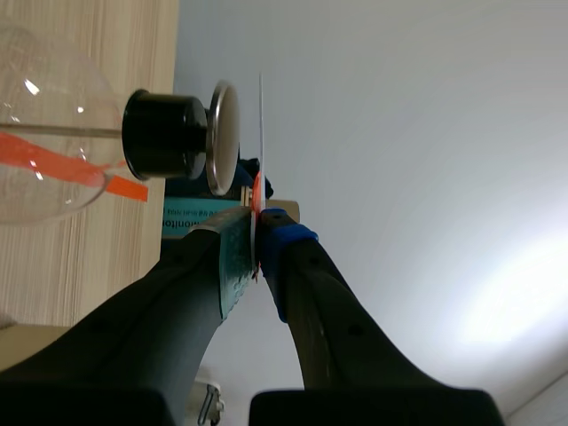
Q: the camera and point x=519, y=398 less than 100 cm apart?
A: No
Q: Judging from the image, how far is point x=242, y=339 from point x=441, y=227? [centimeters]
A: 116 cm
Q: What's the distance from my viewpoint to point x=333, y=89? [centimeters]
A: 93 cm
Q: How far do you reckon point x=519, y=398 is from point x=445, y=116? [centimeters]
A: 204 cm
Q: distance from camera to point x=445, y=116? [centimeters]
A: 96 cm
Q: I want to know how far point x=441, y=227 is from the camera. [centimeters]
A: 121 cm
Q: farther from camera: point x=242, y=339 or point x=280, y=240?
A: Point x=242, y=339
